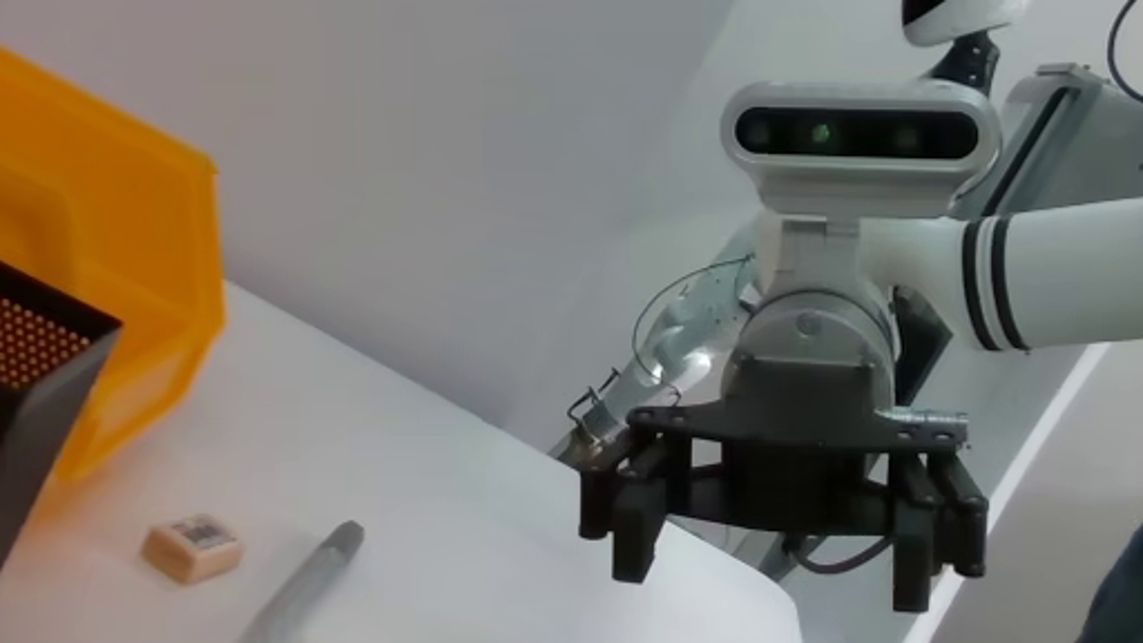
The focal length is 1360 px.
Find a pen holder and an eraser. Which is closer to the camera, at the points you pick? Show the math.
Pen holder: pixel (7, 353), depth ~ 37.6 cm
Eraser: pixel (195, 548), depth ~ 48.7 cm
Compare the depths: 37.6 < 48.7
Closer: pen holder
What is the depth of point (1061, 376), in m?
2.053
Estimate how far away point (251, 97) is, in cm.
84.9
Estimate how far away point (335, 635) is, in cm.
50.8
